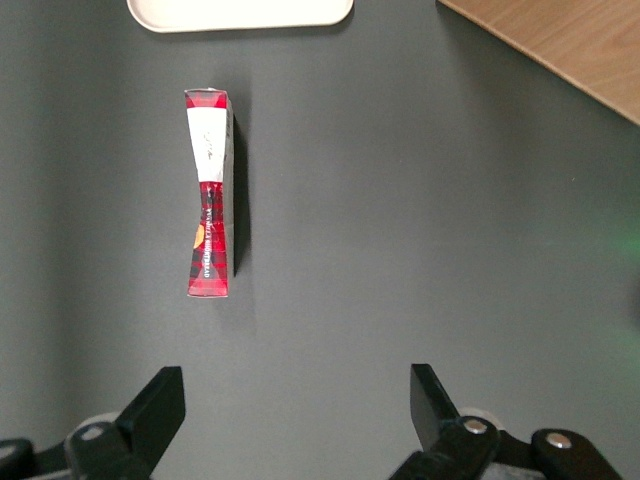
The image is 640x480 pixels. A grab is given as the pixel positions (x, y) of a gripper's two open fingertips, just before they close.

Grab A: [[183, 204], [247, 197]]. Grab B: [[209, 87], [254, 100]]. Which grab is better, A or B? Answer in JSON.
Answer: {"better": "A", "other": "slips"}

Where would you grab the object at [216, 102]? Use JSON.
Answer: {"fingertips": [[193, 195], [235, 196]]}

